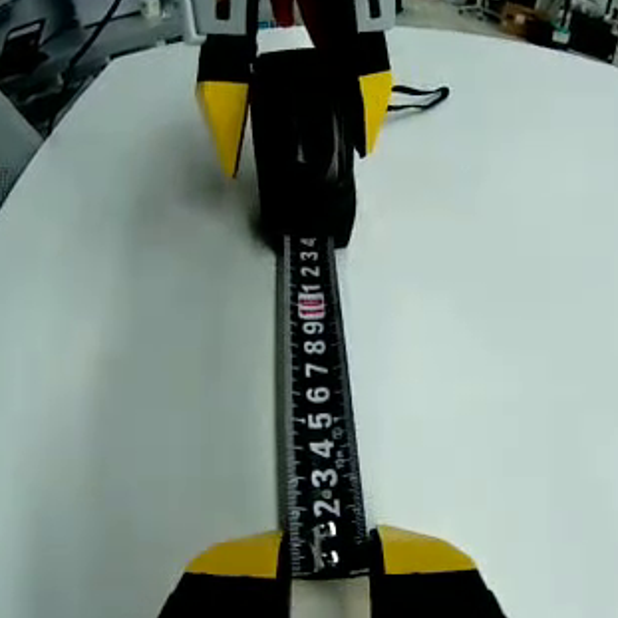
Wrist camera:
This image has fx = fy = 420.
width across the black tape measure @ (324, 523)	2.4 cm
